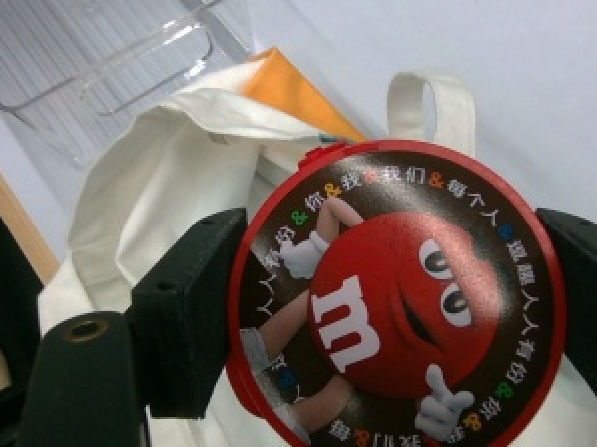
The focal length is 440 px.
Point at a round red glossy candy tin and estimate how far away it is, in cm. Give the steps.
Position in the image: (398, 292)
Endpoints: (230, 293), (564, 293)
Apparent size = 564 - 230 = 334 px
True size ~ 6.3 cm
Depth = focal length * true size / apparent size = 440 * 6.3 / 334 = 8.3 cm
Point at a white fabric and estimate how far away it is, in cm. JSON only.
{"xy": [208, 152], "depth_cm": 24.7}
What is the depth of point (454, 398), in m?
0.08
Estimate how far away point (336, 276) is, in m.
0.08
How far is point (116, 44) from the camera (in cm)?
33.0
